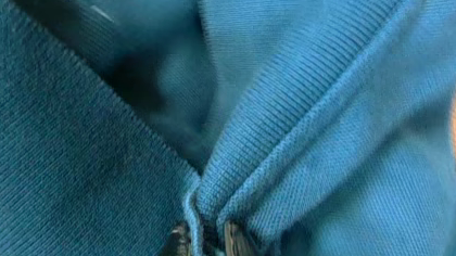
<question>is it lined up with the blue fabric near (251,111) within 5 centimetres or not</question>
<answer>Yes</answer>
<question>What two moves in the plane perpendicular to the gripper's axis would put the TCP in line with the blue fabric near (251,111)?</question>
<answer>Right: 1.0 centimetres / up: 3.2 centimetres</answer>
